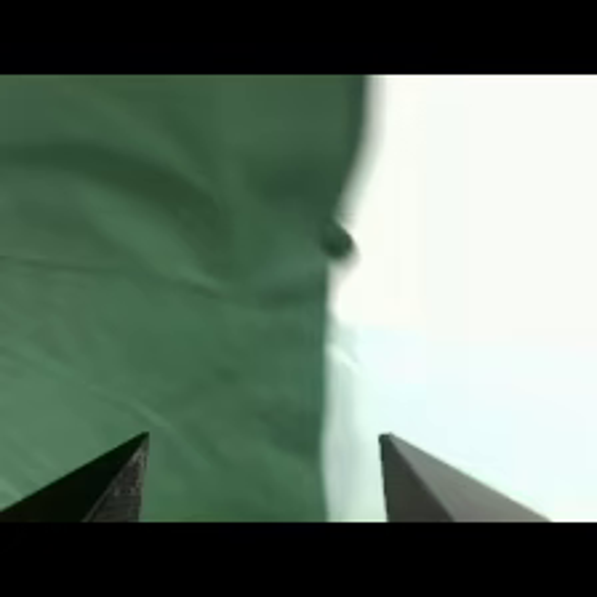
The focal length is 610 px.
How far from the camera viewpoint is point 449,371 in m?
0.242

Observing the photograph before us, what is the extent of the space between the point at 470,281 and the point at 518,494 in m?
0.107

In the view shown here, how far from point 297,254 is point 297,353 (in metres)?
0.050

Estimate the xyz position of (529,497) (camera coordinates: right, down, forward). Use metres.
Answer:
(0.116, 0.071, 0.262)

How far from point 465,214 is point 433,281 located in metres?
0.028

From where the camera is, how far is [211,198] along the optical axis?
0.238 m

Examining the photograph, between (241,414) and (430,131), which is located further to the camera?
(241,414)

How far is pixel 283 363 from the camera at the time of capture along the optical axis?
27.5 centimetres

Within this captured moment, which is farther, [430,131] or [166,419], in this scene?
[166,419]

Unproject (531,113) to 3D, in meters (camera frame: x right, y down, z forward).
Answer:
(0.080, -0.064, 0.180)

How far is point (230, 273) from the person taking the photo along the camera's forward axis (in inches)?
10.02

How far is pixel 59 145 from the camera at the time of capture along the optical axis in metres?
0.252

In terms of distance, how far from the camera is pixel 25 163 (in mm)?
264

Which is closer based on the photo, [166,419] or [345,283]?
[345,283]

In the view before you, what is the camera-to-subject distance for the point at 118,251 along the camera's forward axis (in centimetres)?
27.2

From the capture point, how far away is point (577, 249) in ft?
0.645

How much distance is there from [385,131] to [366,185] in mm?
19

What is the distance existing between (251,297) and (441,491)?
13.1 cm

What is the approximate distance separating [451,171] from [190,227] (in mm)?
104

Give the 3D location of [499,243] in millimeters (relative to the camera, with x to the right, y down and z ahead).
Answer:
(81, -29, 205)

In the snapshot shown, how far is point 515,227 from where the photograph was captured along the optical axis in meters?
0.200
